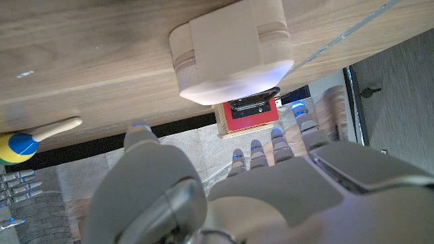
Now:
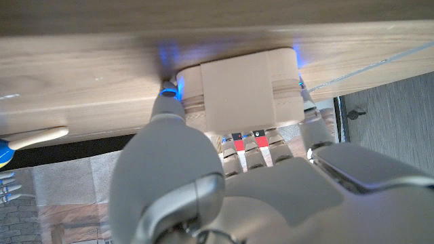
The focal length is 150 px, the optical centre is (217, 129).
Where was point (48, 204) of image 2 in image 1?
[73, 198]
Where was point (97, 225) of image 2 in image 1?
hidden
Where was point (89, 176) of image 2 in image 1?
[106, 171]
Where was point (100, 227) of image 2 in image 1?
hidden
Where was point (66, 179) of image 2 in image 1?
[86, 175]
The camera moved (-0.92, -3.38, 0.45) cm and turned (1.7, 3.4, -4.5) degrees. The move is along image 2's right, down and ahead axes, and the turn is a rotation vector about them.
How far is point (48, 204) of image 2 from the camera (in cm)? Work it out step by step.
Match in image 1: (73, 198)
Lens distortion: small, but non-square pixels can throw off triangulation
Depth by eye ≈ 65.1 cm
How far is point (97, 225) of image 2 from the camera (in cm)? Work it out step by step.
Match in image 1: hidden, so can't triangulate
Depth by eye ≈ 67.7 cm
